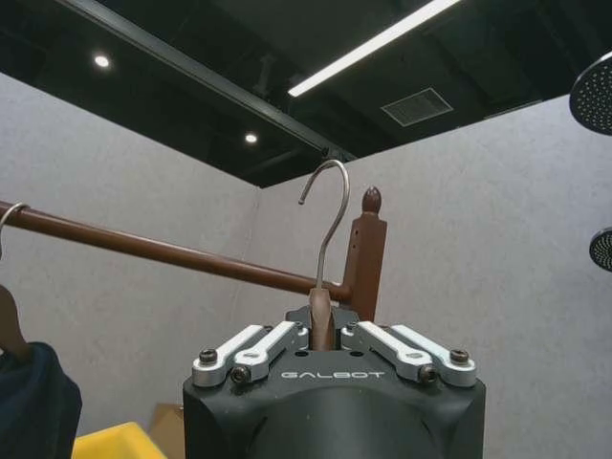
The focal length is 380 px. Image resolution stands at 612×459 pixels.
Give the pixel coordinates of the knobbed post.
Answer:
(368, 249)

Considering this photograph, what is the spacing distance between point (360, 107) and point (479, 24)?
1.42 metres

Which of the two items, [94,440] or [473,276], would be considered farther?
[94,440]

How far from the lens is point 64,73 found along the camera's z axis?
4.29 metres

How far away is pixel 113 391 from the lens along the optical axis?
6.277ft

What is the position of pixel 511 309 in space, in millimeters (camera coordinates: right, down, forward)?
(605, 224, 1081)

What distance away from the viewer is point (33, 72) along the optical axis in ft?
13.86

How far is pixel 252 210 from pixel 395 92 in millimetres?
2145

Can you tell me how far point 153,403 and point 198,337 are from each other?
410 mm

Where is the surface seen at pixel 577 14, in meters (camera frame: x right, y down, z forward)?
(2.086, -1.654, 2.839)

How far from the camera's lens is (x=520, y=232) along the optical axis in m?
1.13

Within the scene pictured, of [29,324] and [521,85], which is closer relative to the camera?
[29,324]

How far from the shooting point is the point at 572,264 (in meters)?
1.00

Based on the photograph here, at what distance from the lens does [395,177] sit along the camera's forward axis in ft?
5.32

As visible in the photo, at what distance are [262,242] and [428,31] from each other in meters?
2.18

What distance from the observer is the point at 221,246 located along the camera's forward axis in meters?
2.33

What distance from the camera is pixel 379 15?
293.0 cm

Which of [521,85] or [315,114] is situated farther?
[315,114]

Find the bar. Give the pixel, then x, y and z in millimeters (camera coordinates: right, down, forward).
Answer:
[163,252], at (-155, 23, 421)
